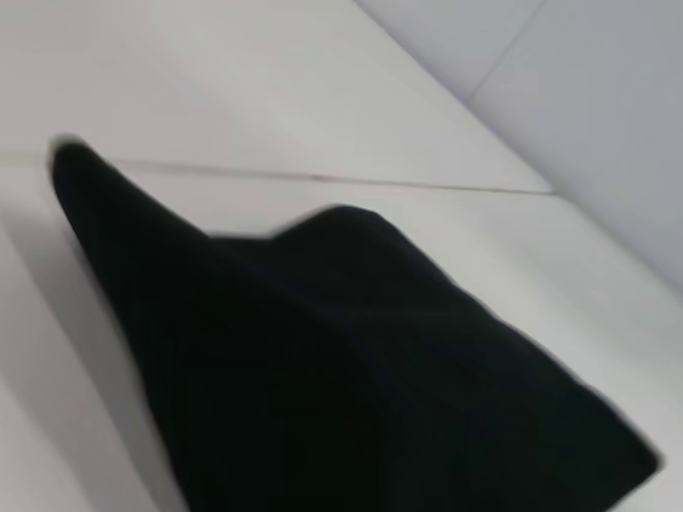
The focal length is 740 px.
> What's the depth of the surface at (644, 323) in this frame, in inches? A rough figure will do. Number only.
27
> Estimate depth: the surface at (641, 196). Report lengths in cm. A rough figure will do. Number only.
83
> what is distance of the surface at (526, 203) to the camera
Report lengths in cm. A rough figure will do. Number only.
78
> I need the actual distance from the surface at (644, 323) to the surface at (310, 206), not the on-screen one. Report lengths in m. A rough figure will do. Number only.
0.36
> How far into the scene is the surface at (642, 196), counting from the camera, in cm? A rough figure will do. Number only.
83
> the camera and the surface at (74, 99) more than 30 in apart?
no
